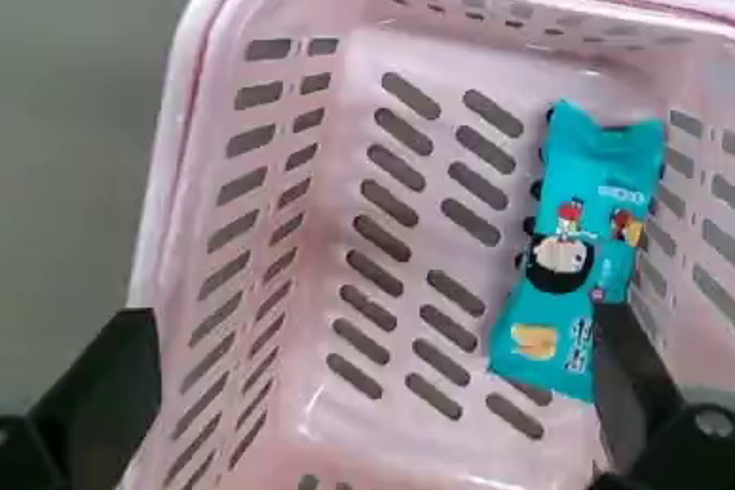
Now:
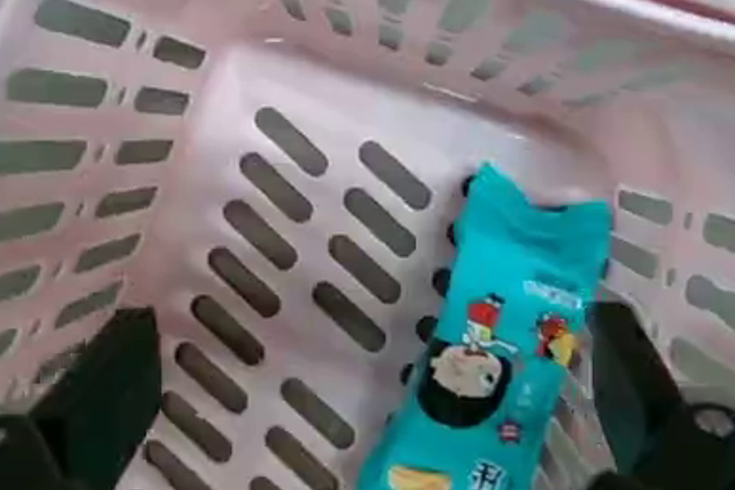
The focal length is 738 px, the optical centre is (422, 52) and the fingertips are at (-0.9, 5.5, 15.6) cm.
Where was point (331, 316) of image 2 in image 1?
[457, 222]
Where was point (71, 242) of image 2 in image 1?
[273, 190]
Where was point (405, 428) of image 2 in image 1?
[521, 298]
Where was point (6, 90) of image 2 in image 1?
[234, 105]
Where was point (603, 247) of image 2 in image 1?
[659, 155]
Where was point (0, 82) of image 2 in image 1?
[231, 101]
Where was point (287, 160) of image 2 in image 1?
[409, 110]
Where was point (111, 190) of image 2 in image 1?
[292, 152]
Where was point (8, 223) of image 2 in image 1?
[241, 184]
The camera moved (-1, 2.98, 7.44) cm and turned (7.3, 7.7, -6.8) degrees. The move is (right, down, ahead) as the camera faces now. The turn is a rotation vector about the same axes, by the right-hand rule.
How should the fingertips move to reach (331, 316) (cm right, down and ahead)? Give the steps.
In image 1: (457, 222)
Lens distortion: small
Without the rotation = (457, 222) rotated by (-7.3, -7.7, 6.8) degrees = (330, 323)
Disparity in y = 323 - 316 = 7 px, too small to triangulate
Depth ≈ 27.2 cm
Right of the camera = (x - centre x) × depth / focal length = (331 - 422) × 27.2 / 738 = -3.4 cm
Down from the camera = (y - centre y) × depth / focal length = (316 - 52) × 27.2 / 738 = 9.7 cm
Offset = (right, down, depth) - fingertips = (-3.4, 9.7, 27.2) - (-0.9, 5.5, 15.6) = (-2.5, 4.2, 11.6) cm
Between the fingers? no
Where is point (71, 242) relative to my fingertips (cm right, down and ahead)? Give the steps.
In image 1: (273, 190)
Lens distortion: small
Without the rotation = (273, 190) rotated by (-7.3, -7.7, 6.8) degrees = (137, 271)
Disparity in x = 137 - 71 = 66 px
Pixels from centre = 137 - 422 = -285 px
Depth = (focal length × move right - pixels from centre × move ahead) / disparity = (738 × (-1) - (-285) × 7.44) / 66 = (-738 - (-2120.4)) / 66 = 1382.4 / 66 = 20.9 cm
Right of the camera = (x - centre x) × depth / focal length = (71 - 422) × 20.9 / 738 = -9.9 cm
Down from the camera = (y - centre y) × depth / focal length = (242 - 52) × 20.9 / 738 = 5.4 cm
Offset = (right, down, depth) - fingertips = (-9.9, 5.4, 20.9) - (-0.9, 5.5, 15.6) = (-9.0, -0.1, 5.3) cm
Between the fingers? no
